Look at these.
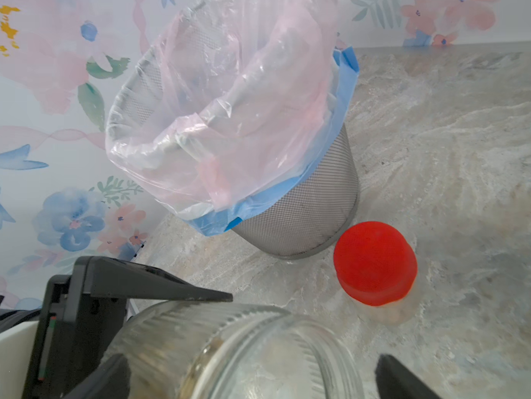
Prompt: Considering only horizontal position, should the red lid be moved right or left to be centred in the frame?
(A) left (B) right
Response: A

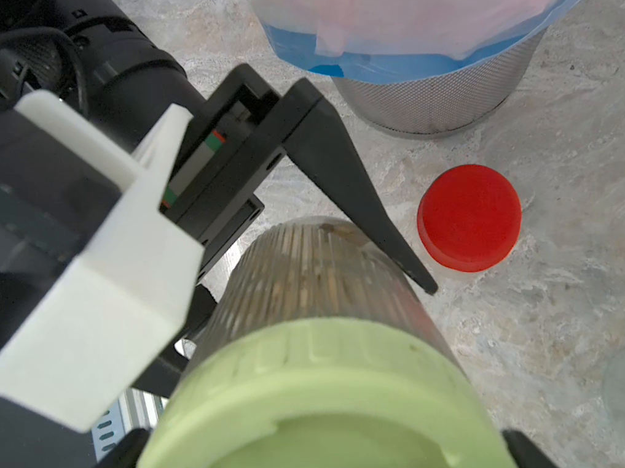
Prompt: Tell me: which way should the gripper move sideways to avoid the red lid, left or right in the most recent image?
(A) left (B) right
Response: A

